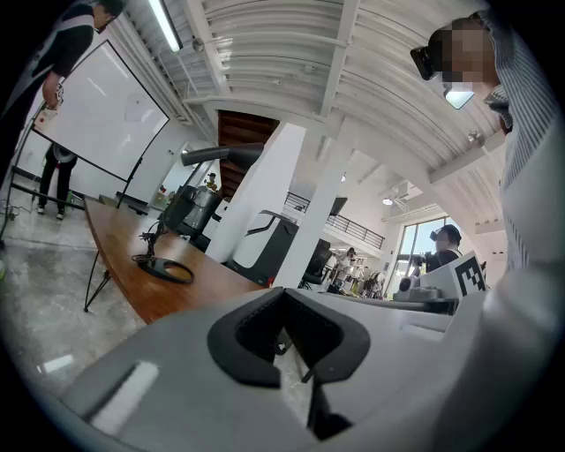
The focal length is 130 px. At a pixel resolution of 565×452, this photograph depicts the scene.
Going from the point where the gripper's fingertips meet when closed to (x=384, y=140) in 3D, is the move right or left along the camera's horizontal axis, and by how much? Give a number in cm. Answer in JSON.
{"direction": "right", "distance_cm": 149.2}

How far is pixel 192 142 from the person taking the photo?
314.7cm

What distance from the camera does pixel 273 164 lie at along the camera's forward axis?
2.04 m

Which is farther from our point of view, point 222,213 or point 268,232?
point 222,213

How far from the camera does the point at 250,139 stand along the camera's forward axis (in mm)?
2402

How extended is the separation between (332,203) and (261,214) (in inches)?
37.74

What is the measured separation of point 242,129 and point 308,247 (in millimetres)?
2636

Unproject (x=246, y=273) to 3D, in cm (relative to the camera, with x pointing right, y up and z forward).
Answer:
(-44.7, -62.9, 158.8)

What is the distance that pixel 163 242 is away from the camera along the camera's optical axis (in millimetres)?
603

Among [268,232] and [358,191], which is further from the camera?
[358,191]

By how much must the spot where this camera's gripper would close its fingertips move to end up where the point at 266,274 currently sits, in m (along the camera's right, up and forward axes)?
(-0.208, -0.578, 1.475)

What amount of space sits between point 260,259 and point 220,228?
620 millimetres

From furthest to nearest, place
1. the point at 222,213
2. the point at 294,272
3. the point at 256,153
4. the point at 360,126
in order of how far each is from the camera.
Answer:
the point at 222,213
the point at 360,126
the point at 294,272
the point at 256,153

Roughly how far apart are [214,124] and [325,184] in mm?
2849

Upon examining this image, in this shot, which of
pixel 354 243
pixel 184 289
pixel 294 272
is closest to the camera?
pixel 184 289

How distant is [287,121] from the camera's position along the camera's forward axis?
1747 mm

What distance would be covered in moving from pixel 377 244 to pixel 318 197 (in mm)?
7948

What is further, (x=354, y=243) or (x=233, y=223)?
(x=354, y=243)

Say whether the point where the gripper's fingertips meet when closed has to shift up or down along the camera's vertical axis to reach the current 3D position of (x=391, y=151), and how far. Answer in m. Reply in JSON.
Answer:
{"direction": "up", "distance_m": 1.121}

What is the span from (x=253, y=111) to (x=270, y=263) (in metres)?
2.35

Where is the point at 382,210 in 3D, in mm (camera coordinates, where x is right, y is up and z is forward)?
(6243, 796, 7137)

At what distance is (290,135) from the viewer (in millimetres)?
2104

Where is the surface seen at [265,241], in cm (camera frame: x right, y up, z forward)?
(-21.6, -23.1, 167.1)

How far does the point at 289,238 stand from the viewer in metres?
1.68

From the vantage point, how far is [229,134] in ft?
7.94

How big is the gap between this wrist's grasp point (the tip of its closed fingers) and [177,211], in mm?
1559

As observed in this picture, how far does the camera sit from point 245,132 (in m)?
2.31
